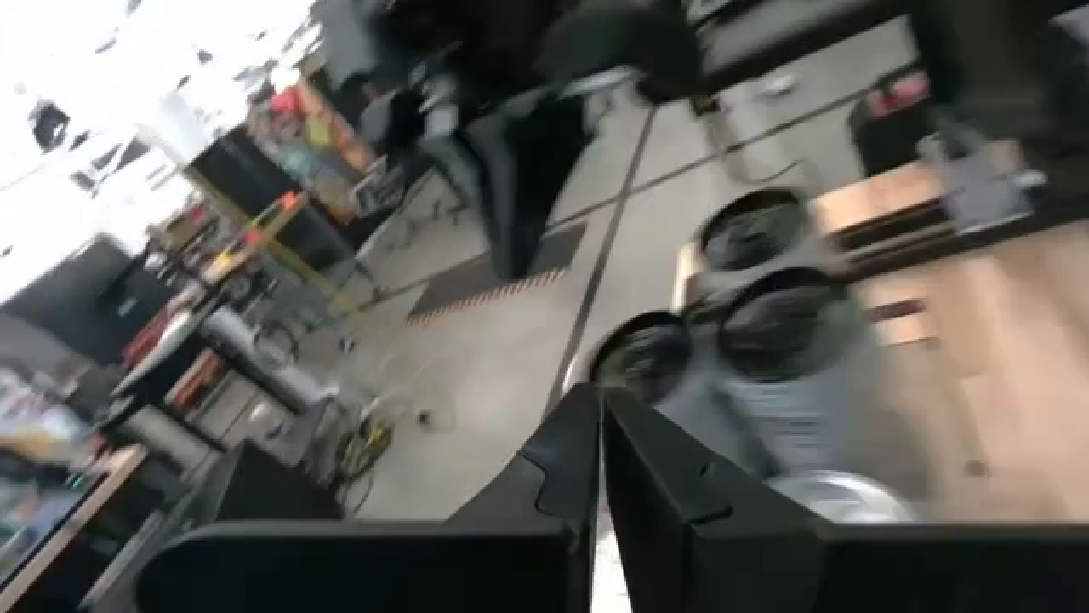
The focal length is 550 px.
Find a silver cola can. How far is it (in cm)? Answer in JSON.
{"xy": [800, 349], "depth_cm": 17.9}
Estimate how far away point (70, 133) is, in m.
3.726
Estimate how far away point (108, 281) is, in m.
2.538
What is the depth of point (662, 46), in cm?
20.2
